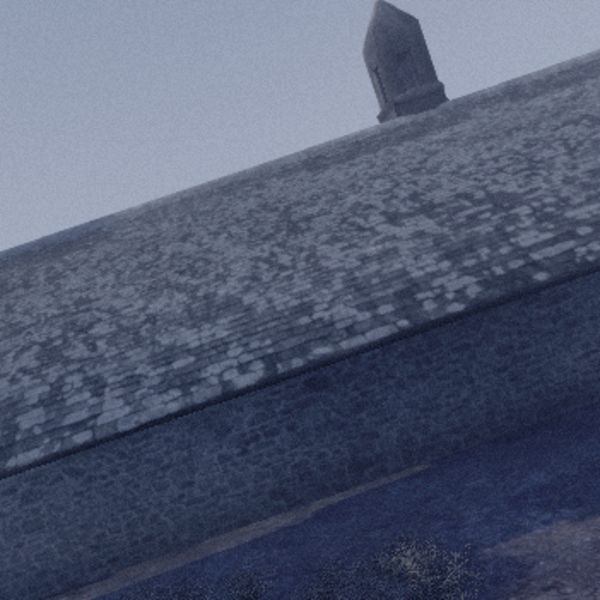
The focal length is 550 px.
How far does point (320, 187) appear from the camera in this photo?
17.4m

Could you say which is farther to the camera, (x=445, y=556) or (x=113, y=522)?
(x=113, y=522)

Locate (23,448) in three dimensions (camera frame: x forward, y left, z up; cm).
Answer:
(1084, 599, -321)

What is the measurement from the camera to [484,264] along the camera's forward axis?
13.5m

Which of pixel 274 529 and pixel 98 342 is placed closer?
pixel 274 529

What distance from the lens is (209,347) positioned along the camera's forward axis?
12.5m

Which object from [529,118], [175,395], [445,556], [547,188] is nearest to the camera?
[445,556]

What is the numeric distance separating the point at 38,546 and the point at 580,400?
1224cm

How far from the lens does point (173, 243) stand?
16.1 meters

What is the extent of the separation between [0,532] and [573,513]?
34.9ft

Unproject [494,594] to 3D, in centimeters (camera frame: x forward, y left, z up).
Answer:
(664, -230, -355)

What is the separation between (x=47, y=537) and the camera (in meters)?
10.6

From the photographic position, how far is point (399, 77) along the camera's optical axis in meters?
19.9

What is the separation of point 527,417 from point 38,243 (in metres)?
14.9

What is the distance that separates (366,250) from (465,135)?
6.58m

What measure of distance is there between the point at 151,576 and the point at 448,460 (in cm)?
661

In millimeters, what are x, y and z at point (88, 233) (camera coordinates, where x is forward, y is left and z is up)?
(17272, 6934, 2138)

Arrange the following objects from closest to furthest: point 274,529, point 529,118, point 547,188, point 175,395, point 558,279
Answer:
point 274,529
point 175,395
point 558,279
point 547,188
point 529,118

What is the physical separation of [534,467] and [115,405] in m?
8.33

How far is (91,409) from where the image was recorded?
1148 centimetres

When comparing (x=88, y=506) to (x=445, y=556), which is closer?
(x=445, y=556)

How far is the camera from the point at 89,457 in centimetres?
1094

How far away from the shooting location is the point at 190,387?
1165 centimetres
